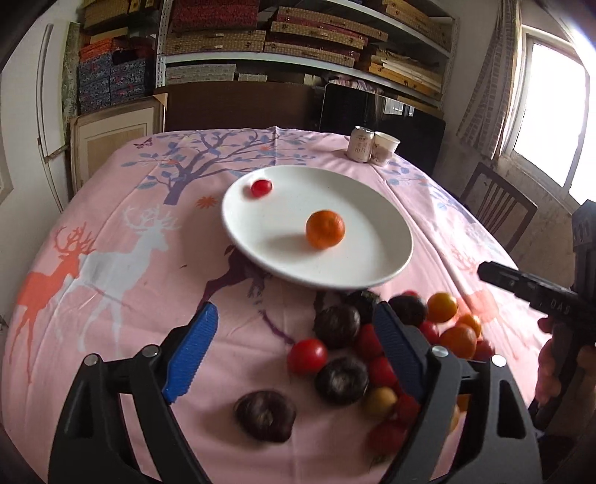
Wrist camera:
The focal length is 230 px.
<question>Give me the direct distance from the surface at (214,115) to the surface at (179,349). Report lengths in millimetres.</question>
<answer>1287 millimetres</answer>
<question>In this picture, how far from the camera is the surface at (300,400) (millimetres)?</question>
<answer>152 millimetres</answer>
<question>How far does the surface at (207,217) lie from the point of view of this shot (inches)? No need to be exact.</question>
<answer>12 inches</answer>
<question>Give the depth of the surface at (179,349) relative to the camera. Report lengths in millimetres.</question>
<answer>73 millimetres</answer>
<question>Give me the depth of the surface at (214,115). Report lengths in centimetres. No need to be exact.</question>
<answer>105 centimetres</answer>
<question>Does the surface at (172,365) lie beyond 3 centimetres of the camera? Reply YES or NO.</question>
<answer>YES</answer>
